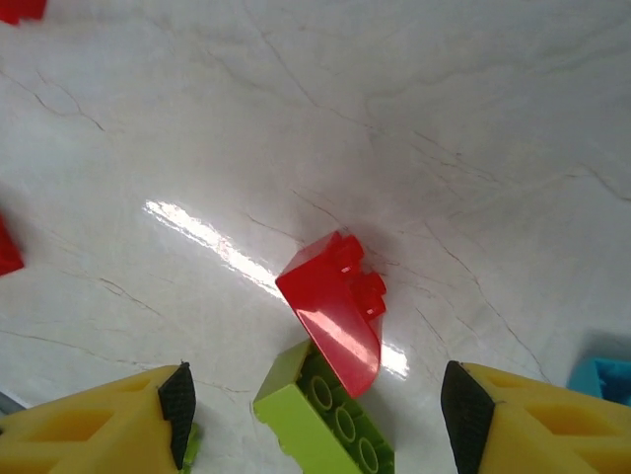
Prompt: Which of the surface at <246, 29> and the surface at <105, 360> is at the front, depth-wise?
Response: the surface at <246, 29>

Prompt: Using depth, how far is the surface at <507, 78> from the surface at <455, 302>?
Response: approximately 79 millimeters

Prompt: Please report the distance between the lens and the surface at <455, 302>.
Response: approximately 144 millimeters

Prompt: Please compute the straight-line distance between the surface at <608, 414> and the surface at <105, 360>.
Response: approximately 194 millimeters

